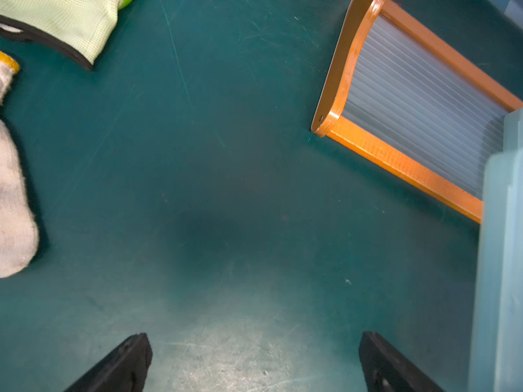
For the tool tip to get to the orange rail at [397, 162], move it 0.143 m to the right, 0.025 m up and 0.155 m forward.
